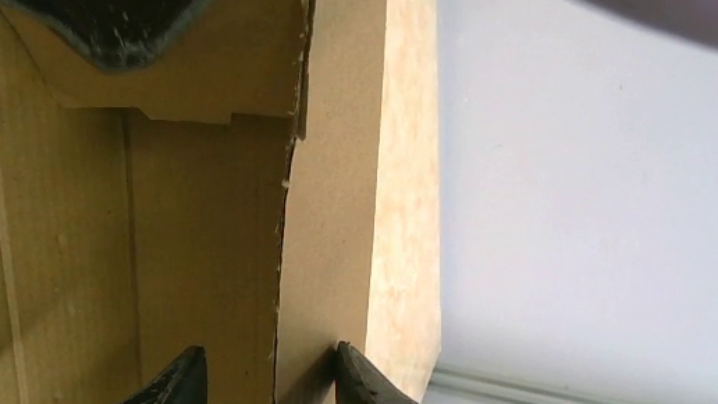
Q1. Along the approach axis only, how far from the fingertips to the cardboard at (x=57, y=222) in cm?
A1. 4.2 cm

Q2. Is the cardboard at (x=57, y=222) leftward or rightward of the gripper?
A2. Left

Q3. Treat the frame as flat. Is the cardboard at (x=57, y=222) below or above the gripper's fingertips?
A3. Above

